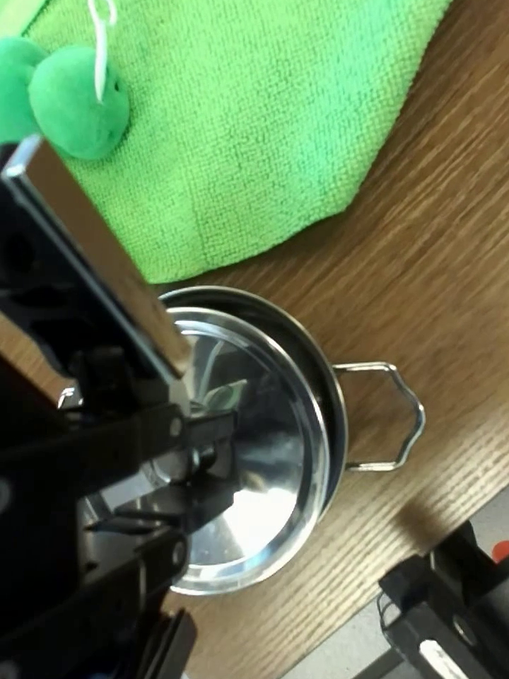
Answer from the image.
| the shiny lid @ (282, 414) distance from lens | 167 mm |
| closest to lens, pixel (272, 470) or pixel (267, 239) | pixel (272, 470) |
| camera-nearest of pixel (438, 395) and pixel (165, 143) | pixel (438, 395) |
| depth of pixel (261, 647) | 210 mm |
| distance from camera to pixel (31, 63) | 218 mm |
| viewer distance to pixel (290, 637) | 207 mm |
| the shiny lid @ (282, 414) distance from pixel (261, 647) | 114 mm |
